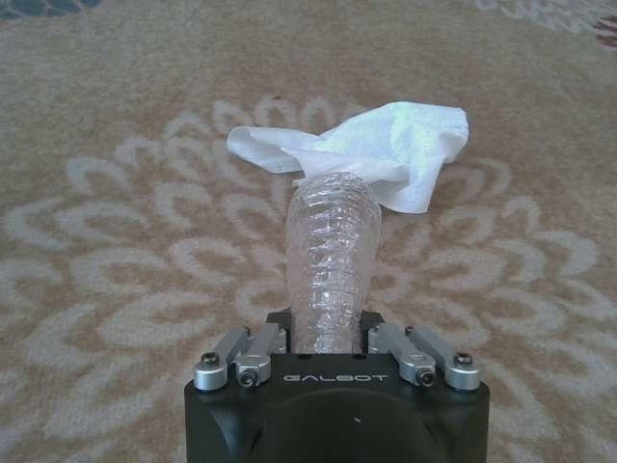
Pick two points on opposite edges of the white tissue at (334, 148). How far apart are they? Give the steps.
Actual span: about 17.1 cm
Edges: (229, 135), (448, 162)
Span in the image = sqrt((448 - 229)^2 + (162 - 135)^2) = 221 px
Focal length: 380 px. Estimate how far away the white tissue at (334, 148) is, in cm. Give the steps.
Depth = focal length * actual span / span in the image = 380 * 17.1 / 221 = 29.4 cm
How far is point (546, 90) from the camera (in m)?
0.45
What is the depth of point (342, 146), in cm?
30.1
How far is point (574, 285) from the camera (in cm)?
28.3
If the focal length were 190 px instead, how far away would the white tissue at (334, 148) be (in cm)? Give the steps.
Depth = focal length * actual span / span in the image = 190 * 17.1 / 221 = 14.7 cm
